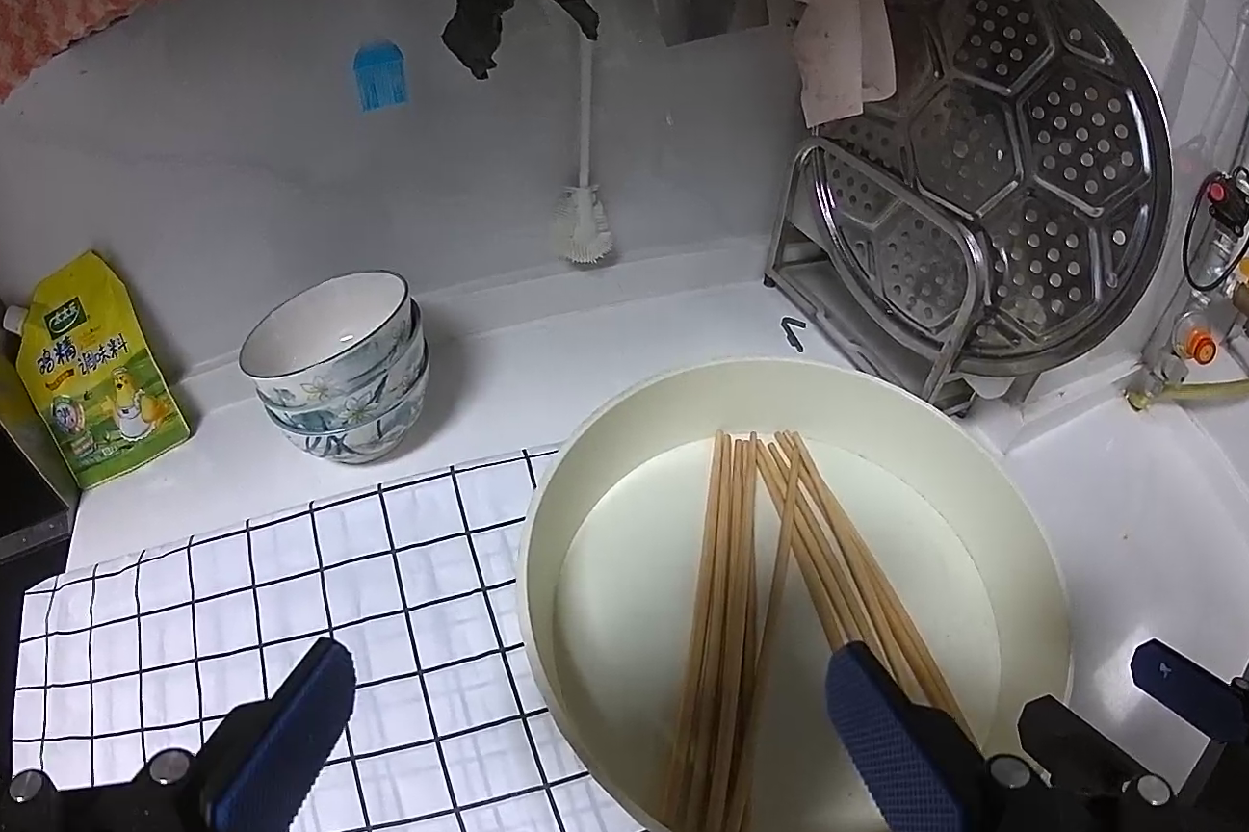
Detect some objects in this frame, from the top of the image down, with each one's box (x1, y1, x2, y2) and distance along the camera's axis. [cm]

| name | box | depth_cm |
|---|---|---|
| metal rack | [765, 136, 991, 413] | 52.1 |
| patterned ceramic bowl | [239, 272, 419, 408] | 37.0 |
| patterned ceramic bowl | [262, 302, 428, 435] | 32.4 |
| patterned ceramic bowl | [284, 353, 429, 464] | 34.6 |
| wooden chopstick | [661, 432, 729, 821] | 24.3 |
| wooden chopstick | [787, 433, 972, 737] | 26.4 |

